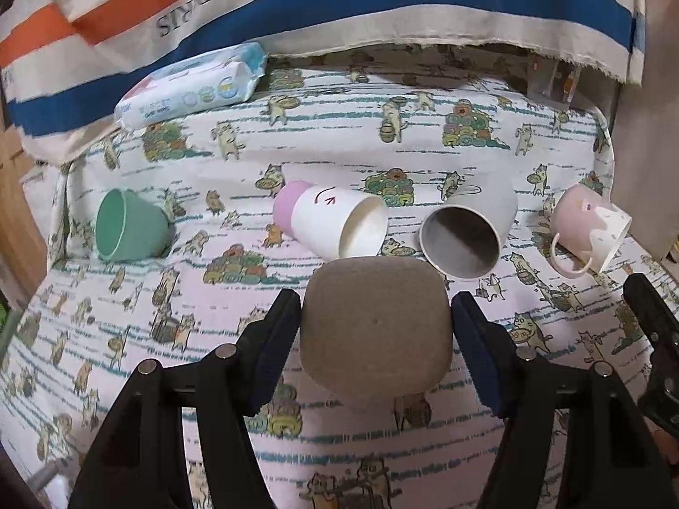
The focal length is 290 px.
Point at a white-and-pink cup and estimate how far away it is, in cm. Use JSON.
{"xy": [335, 220], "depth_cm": 25.2}
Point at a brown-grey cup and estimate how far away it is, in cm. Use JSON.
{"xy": [375, 330], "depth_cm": 10.2}
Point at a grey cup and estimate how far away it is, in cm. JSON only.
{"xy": [465, 230], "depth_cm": 33.2}
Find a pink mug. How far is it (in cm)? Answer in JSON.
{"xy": [587, 230], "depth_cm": 26.4}
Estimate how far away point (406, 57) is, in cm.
42.4
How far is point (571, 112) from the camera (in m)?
0.36
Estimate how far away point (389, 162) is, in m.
0.36
